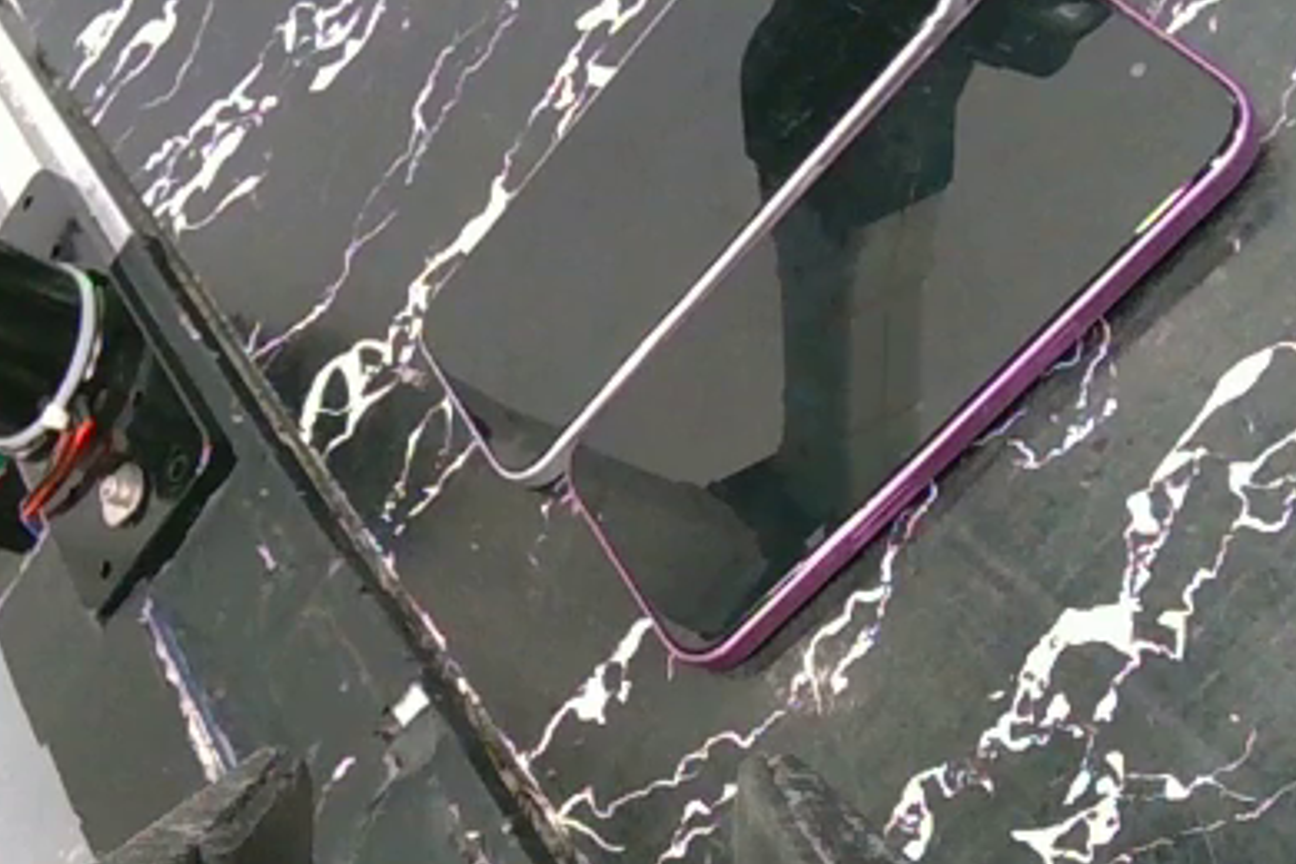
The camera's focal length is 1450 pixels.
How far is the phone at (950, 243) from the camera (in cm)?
27.7
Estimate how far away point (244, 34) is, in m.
0.485
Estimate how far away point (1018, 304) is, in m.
0.265
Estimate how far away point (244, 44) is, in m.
0.483
